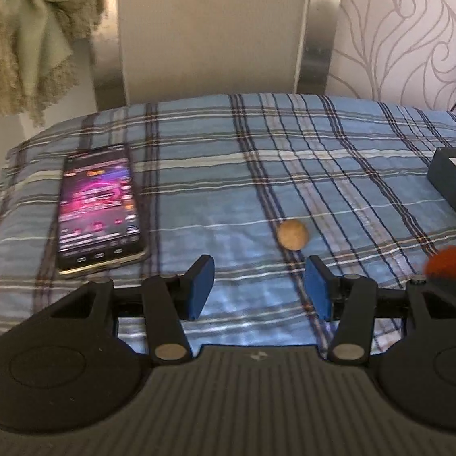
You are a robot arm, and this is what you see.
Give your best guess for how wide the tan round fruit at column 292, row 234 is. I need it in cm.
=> The span of the tan round fruit at column 292, row 234 from edge to edge is 2.4cm.
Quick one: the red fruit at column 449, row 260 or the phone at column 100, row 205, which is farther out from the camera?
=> In this photo, of the phone at column 100, row 205 and the red fruit at column 449, row 260, the more distant one is the phone.
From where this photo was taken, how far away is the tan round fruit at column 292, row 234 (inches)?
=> From the viewpoint of this photo, the tan round fruit at column 292, row 234 is 8.7in away.
